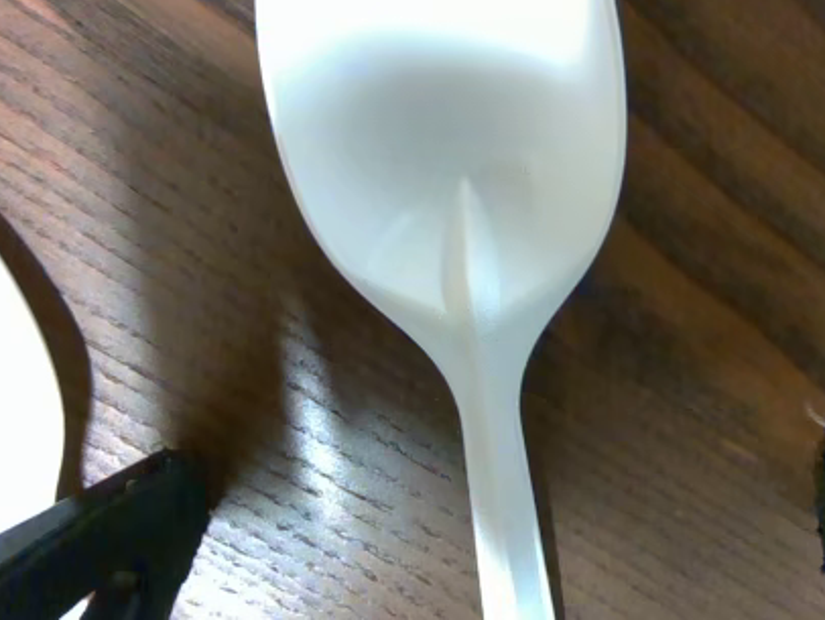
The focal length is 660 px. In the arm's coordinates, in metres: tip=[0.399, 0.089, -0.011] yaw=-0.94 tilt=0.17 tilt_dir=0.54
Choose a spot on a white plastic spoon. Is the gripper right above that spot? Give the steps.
White plastic spoon: pixel (437, 9)
Spot straight below the gripper: (496, 488)
Gap right in the picture ≈ -0.007 m
Gap up in the picture ≈ 0.065 m
Picture right, in the arm's axes = (cos(yaw), sin(yaw)) = (cos(-0.94), sin(-0.94)) = (0.590, -0.808)
Picture up, in the arm's axes = (-sin(yaw), cos(yaw)) = (0.808, 0.590)
Move = gap right * picture right + gap up * picture up = -0.007 * (0.590, -0.808) + 0.065 * (0.808, 0.590) = (0.048, 0.044) m
Goal = tip + move = (0.399, 0.089) + (0.048, 0.044) = (0.447, 0.133) m
Length of the move = sqrt(0.048^2 + 0.044^2) = 0.065 m
Lined up (within 0.02 m)? 0.065 >= 0.02, so no
